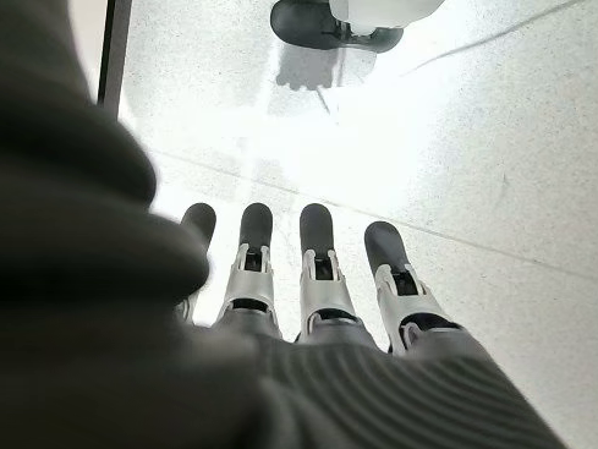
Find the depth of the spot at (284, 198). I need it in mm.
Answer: 621 mm
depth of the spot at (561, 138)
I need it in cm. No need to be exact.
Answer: 58 cm
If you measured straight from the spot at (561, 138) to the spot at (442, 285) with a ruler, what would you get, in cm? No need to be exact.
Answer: 28 cm
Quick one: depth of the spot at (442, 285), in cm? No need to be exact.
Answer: 65 cm
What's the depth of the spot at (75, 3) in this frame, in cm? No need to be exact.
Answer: 39 cm
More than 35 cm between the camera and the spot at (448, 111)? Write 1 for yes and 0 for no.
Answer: 1
